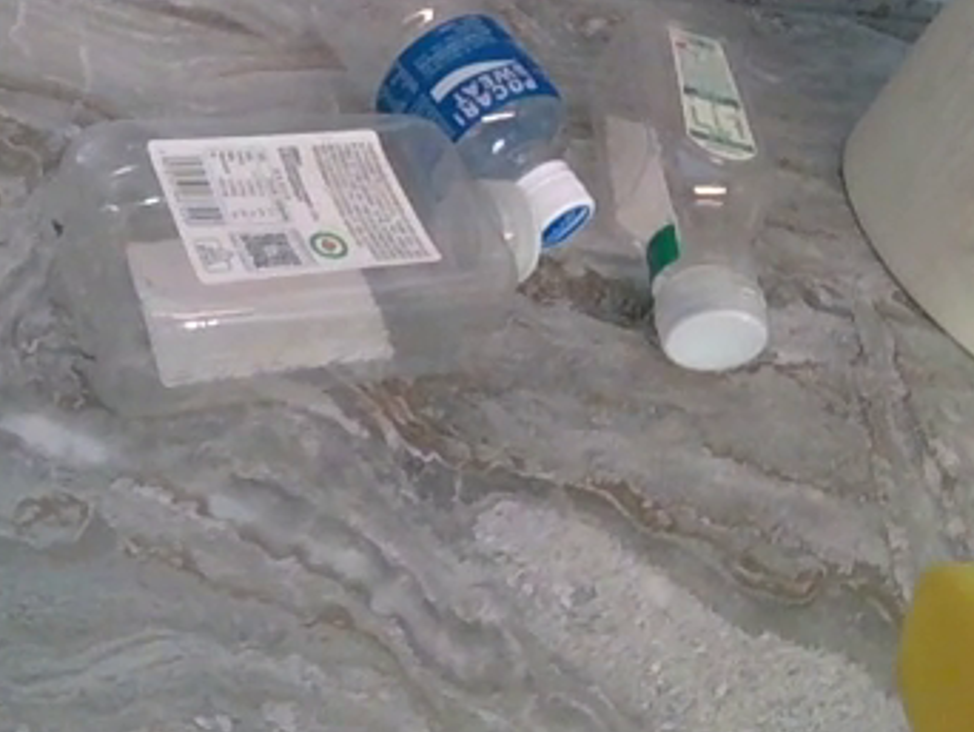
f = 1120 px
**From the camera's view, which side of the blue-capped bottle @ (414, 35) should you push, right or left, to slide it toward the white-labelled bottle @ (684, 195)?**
Left.

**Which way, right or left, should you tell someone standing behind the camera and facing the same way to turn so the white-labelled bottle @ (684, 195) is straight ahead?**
Right.

